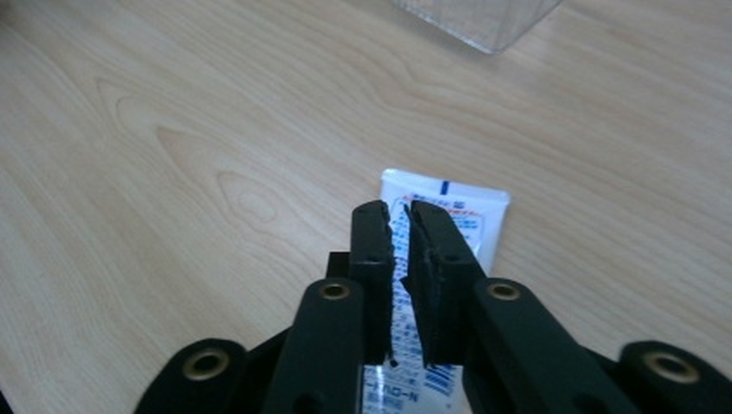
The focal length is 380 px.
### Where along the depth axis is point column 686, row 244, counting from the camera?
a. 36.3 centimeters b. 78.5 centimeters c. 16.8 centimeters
c

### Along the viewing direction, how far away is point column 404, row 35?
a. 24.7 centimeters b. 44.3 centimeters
a

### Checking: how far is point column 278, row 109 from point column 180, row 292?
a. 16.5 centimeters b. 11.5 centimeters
b

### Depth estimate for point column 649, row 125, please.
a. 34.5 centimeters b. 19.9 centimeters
b

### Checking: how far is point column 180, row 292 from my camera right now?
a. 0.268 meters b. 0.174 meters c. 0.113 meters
b

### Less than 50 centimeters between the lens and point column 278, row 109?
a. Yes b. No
a

